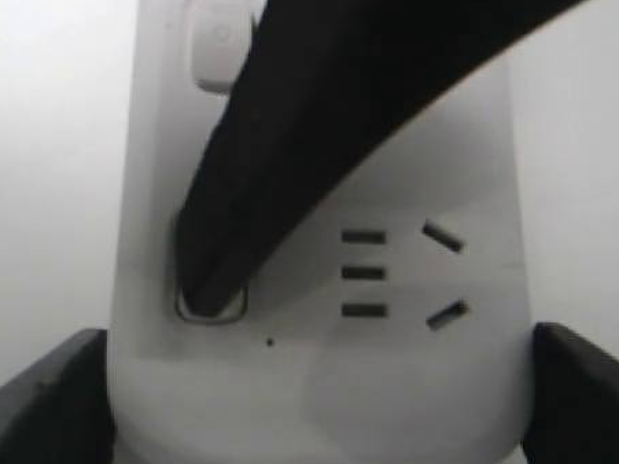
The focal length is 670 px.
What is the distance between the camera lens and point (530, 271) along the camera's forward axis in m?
0.148

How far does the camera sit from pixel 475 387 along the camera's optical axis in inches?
4.26

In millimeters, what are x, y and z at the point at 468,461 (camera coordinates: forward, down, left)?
(105, 36, -25)

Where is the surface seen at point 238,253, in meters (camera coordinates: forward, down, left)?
(0.084, 0.003, 0.009)

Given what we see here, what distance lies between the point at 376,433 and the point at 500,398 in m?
0.021

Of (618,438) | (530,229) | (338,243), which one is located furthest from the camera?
(530,229)

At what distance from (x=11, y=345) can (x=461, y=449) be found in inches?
3.33

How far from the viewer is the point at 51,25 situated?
14.8cm

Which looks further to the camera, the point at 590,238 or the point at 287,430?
the point at 590,238

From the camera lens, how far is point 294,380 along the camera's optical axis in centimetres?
10.5

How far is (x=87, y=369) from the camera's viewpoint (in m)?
0.108

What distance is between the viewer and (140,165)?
0.112m

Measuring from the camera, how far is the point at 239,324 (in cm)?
10.6

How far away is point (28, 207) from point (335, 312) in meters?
0.069

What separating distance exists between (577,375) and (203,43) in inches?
3.23

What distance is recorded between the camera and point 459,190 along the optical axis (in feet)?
0.388

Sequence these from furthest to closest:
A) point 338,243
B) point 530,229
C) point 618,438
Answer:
point 530,229 → point 338,243 → point 618,438

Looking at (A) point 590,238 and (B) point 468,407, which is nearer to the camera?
(B) point 468,407

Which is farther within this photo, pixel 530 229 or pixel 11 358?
pixel 530 229

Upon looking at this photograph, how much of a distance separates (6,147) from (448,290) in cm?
9.3

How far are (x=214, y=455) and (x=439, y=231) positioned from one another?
0.051 m

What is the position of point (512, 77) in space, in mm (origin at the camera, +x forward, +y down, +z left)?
(160, -37, -48)

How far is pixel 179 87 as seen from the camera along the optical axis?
11.7cm
